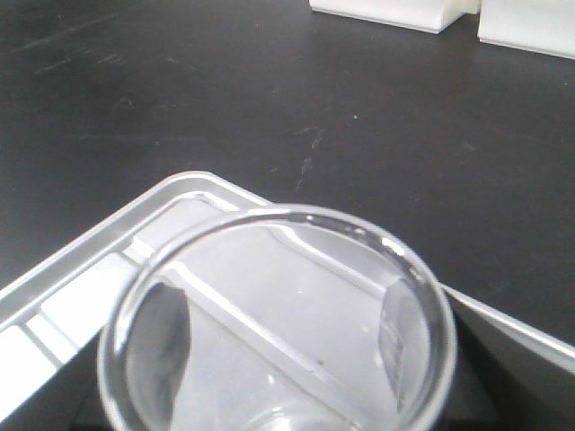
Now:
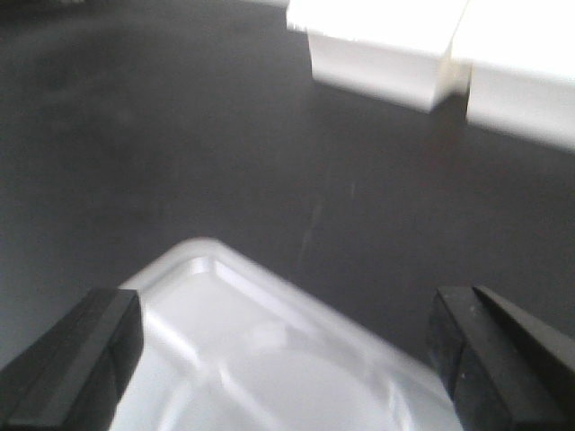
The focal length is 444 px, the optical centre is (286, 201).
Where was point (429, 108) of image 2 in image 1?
[437, 27]
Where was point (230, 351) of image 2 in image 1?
[223, 275]
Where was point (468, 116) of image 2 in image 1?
[480, 33]
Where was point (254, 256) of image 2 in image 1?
[249, 184]
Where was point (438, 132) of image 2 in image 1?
[448, 52]
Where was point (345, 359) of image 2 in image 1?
[348, 278]
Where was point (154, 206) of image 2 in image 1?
[142, 141]
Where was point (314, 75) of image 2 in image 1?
[312, 3]
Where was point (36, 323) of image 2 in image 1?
[18, 258]
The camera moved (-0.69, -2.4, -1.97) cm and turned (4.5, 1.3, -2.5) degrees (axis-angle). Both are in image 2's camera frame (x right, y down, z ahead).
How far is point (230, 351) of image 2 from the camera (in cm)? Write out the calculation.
Match in image 1: (223, 275)
Lens distortion: small
With the camera's turn undone = (223, 275) rotated by (-4.5, -1.3, 2.5) degrees = (208, 309)
Disparity in y = 309 - 351 = -42 px
Pixels from centre = 309 - 201 = 108 px
Depth = (focal length * move down - pixels from centre * move ahead) / disparity = (444 * (-2.4) - 108 * (-1.97)) / (-42) = (-1065.6 - (-212.76)) / (-42) = -852.84 / (-42) = 20.3 cm
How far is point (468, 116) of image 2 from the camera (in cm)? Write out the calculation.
Match in image 1: (480, 33)
Lens distortion: small
With the camera's turn undone = (480, 33) rotated by (-4.5, -1.3, 2.5) degrees = (470, 81)
Disparity in y = 81 - 116 = -35 px
Pixels from centre = 81 - 201 = -120 px
Depth = (focal length * move down - pixels from centre * move ahead) / disparity = (444 * (-2.4) - (-120) * (-1.97)) / (-35) = (-1065.6 - 236.4) / (-35) = -1302 / (-35) = 37.2 cm
